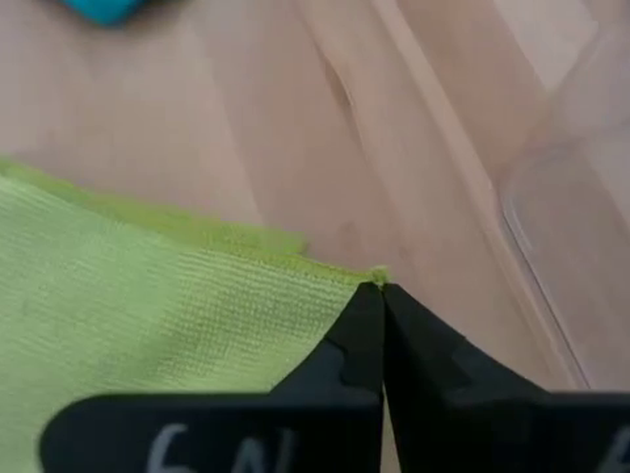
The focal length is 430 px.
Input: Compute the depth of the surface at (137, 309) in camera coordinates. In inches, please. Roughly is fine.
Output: about 6 inches
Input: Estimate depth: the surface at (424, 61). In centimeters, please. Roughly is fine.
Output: about 19 centimeters
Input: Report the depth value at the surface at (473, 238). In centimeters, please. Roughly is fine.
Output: about 16 centimeters
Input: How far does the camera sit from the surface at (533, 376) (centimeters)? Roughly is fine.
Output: about 15 centimeters
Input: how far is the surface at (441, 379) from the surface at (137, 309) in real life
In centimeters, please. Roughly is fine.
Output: about 11 centimeters
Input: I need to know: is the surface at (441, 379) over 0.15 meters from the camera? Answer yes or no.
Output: no
